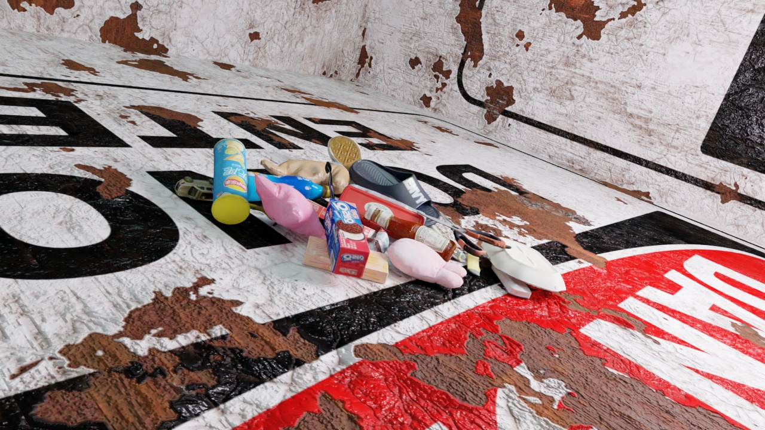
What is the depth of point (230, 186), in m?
1.083
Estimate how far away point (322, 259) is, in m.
1.016
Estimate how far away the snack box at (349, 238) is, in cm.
101.7
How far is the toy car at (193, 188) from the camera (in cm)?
112.6
